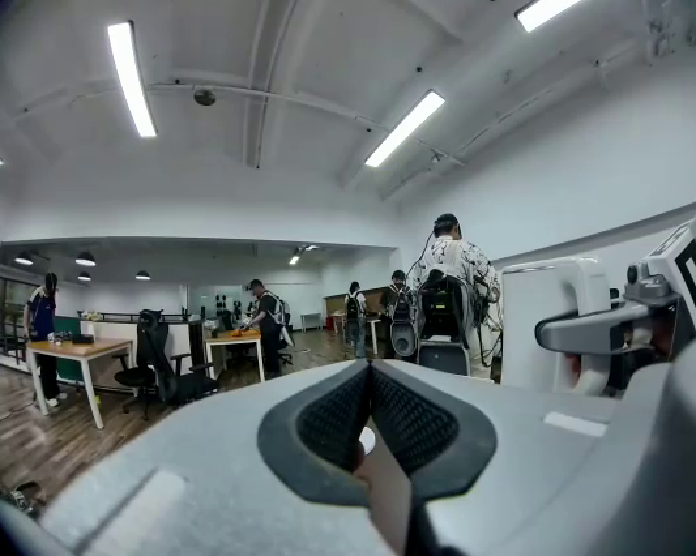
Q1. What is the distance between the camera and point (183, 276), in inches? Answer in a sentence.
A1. Seen from the camera, point (183, 276) lies at a depth of 179.1 inches.

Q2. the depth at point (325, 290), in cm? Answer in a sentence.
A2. The estimated depth of point (325, 290) from the camera is 567.0 centimetres.

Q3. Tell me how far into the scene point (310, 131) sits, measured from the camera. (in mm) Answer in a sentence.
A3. The range from the camera to point (310, 131) is 2298 millimetres.

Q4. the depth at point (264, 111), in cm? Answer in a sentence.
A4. In camera coordinates, point (264, 111) has a depth of 182.0 centimetres.

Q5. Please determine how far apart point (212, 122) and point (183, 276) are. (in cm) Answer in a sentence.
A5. Measured in 3D, the distance from point (212, 122) to point (183, 276) is 419.2 centimetres.

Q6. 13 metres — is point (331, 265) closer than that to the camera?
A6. Yes.

